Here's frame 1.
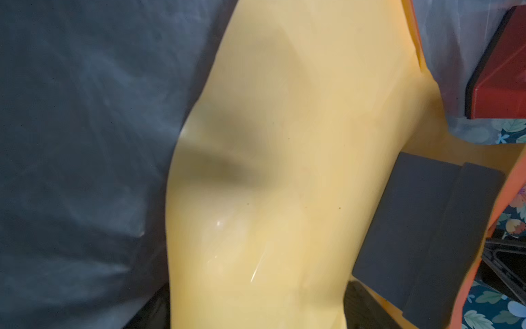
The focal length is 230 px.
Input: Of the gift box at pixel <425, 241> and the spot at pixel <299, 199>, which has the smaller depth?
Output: The spot at pixel <299, 199>.
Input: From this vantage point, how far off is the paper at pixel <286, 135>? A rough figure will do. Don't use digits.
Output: Twelve centimetres.
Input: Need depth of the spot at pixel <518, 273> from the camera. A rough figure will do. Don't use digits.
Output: Twenty-three centimetres.
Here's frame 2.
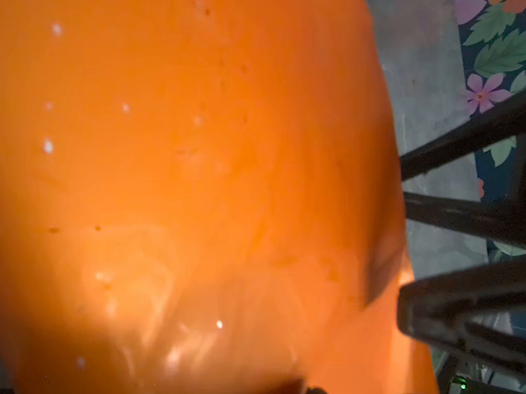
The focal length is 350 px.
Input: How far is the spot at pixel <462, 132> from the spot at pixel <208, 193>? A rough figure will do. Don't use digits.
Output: Fifteen centimetres.
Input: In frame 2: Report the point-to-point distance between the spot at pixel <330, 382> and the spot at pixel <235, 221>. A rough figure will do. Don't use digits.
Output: Seven centimetres.
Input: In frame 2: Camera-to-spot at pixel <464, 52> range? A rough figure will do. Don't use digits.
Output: Sixty-three centimetres.
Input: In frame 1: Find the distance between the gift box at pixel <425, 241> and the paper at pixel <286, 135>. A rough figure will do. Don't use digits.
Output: Sixteen centimetres.
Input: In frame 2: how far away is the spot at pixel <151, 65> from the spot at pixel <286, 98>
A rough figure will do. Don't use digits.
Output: Four centimetres.
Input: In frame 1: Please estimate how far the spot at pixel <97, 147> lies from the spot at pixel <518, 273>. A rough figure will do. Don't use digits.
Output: Thirty-six centimetres.
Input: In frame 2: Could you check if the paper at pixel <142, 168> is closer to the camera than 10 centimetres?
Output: Yes.
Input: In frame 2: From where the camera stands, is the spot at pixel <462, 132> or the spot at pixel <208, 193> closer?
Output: The spot at pixel <208, 193>.
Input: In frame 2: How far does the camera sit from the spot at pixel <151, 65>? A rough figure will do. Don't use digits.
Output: Six centimetres.
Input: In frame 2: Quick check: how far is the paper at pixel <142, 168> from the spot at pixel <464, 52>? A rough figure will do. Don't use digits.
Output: Sixty-eight centimetres.
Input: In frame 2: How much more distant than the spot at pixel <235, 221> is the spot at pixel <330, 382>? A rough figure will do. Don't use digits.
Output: Four centimetres.
